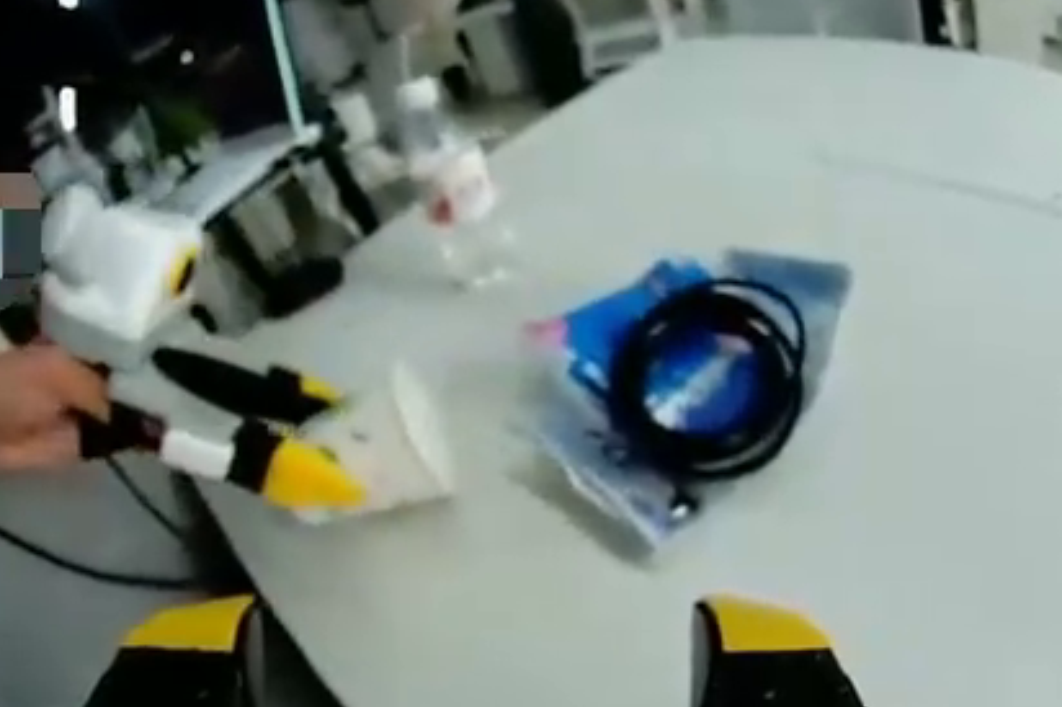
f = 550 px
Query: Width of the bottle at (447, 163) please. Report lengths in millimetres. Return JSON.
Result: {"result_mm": 55}
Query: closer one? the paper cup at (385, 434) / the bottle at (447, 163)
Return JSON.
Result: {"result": "paper cup"}
